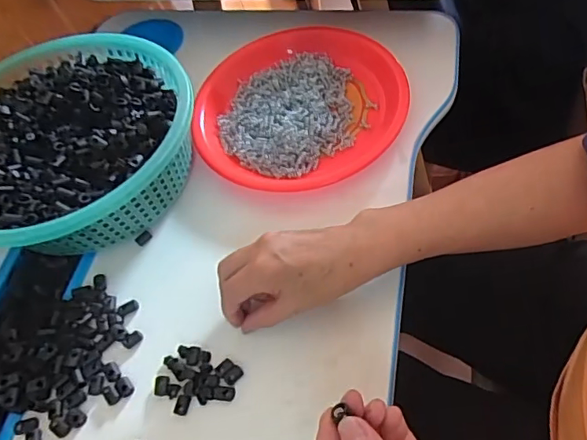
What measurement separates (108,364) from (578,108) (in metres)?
0.766

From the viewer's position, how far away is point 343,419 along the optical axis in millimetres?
279

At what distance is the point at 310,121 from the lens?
532mm

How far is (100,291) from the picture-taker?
20.19 inches

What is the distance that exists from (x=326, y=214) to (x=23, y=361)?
28.2cm

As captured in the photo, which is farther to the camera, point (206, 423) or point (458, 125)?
point (458, 125)

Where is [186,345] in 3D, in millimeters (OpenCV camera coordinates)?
(-85, 105, 464)

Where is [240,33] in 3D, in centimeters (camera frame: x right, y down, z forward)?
(-6.7, -25.8, 70.3)

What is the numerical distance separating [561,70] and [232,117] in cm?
54.7

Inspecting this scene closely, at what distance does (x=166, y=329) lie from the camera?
47.8 centimetres

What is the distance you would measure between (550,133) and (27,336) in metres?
0.775

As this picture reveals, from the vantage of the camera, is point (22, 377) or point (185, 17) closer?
point (22, 377)

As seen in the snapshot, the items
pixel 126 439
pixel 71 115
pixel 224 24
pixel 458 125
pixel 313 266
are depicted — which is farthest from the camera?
pixel 458 125

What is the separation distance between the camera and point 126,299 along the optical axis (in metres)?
0.501

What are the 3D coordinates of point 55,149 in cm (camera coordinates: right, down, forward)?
(-21.5, -6.9, 52.5)

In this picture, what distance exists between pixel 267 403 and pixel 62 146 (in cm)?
31.0

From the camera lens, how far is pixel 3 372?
0.481 metres

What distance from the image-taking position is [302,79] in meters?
0.566

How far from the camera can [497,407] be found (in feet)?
1.667

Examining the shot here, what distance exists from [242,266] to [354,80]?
0.275m

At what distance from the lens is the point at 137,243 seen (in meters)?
0.531

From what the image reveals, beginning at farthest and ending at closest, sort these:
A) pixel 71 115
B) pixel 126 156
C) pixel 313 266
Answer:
pixel 71 115, pixel 126 156, pixel 313 266

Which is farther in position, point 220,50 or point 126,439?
point 220,50
